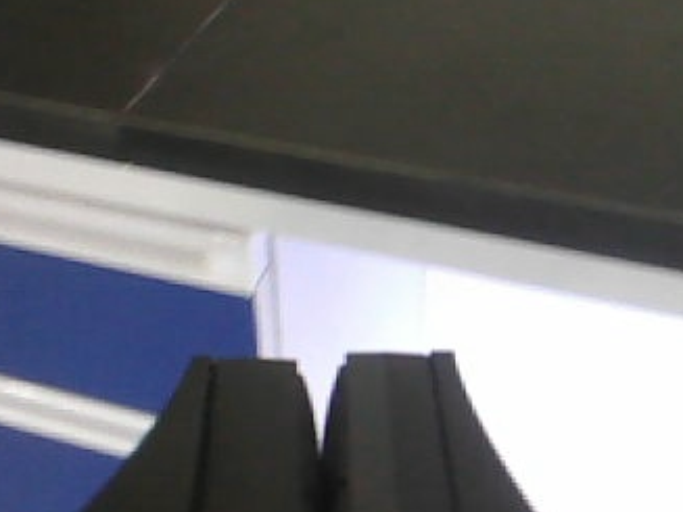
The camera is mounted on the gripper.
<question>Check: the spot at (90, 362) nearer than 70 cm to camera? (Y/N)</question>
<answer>Y</answer>
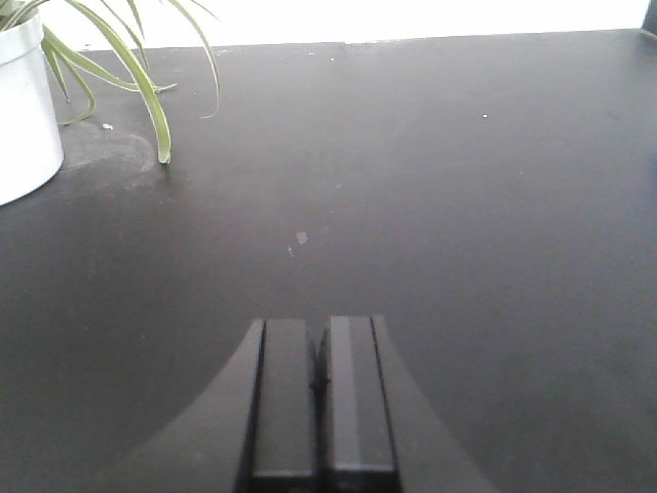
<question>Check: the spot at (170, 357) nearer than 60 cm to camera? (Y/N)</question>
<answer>Y</answer>
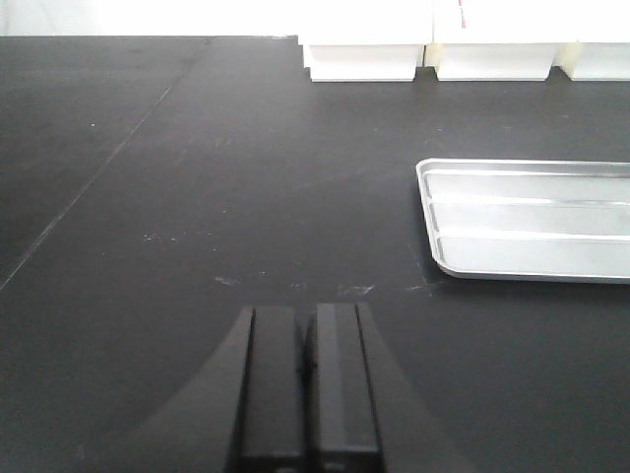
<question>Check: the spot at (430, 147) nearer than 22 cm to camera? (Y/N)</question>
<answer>N</answer>
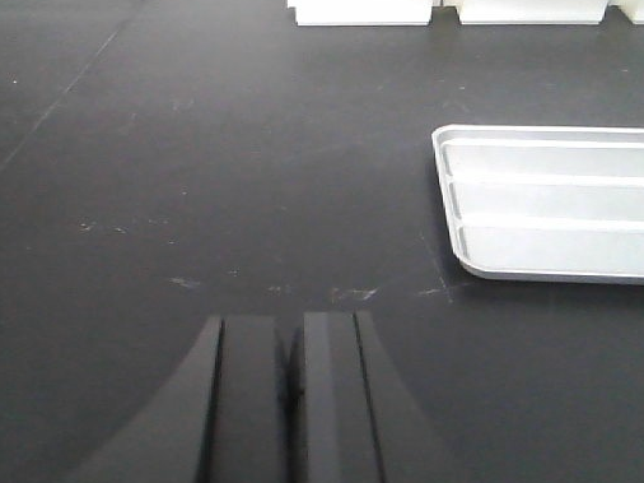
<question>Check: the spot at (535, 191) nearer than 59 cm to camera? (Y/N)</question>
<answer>Y</answer>
